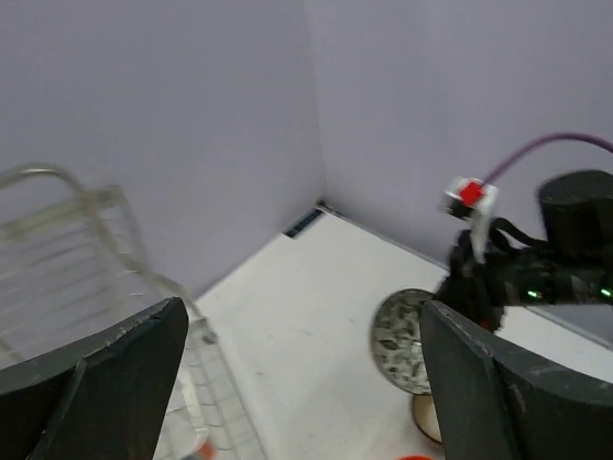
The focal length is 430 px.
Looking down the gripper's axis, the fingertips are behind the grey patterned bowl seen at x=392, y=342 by 161 mm.
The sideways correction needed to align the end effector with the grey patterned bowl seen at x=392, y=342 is 91 mm to the right.
